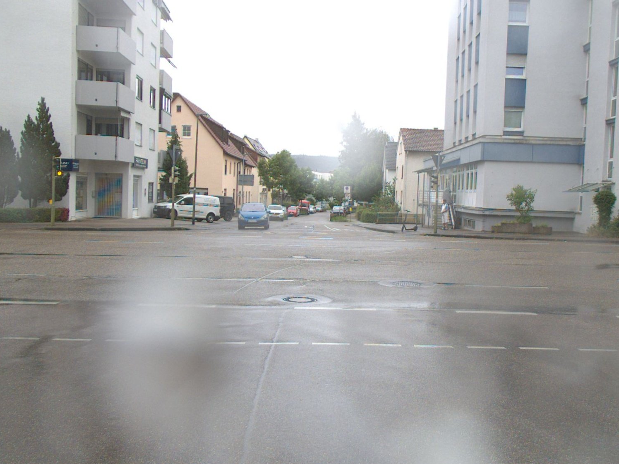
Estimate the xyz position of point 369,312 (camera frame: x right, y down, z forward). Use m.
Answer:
(1.07, 1.35, 11.83)

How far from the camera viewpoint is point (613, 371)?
24.1 ft

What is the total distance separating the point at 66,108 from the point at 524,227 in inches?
952

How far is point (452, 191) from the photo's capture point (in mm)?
47768

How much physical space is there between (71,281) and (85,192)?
83.6 ft

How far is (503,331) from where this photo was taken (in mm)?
10143

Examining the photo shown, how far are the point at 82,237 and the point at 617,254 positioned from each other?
1996cm

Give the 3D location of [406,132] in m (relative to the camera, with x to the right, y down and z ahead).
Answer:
(11.24, -11.06, 77.43)

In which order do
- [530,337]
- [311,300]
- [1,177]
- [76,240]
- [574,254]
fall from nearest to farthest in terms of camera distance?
[530,337], [311,300], [574,254], [76,240], [1,177]

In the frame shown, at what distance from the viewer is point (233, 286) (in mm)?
15027

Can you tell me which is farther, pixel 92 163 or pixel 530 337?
pixel 92 163

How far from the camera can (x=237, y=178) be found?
76.9 m

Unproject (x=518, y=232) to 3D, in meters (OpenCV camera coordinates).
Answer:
(10.31, 0.03, 32.73)

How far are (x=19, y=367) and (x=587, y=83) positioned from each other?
3560 centimetres

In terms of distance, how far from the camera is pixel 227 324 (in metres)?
10.6

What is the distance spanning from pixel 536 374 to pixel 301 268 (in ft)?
36.5

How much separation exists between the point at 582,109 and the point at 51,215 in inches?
1127

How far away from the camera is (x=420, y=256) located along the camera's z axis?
71.1 ft

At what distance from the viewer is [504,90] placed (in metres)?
36.7

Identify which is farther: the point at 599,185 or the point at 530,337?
the point at 599,185

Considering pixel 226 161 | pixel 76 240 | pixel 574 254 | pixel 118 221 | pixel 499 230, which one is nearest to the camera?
pixel 574 254

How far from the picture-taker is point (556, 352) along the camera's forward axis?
8.56 metres

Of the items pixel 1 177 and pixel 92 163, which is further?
pixel 92 163
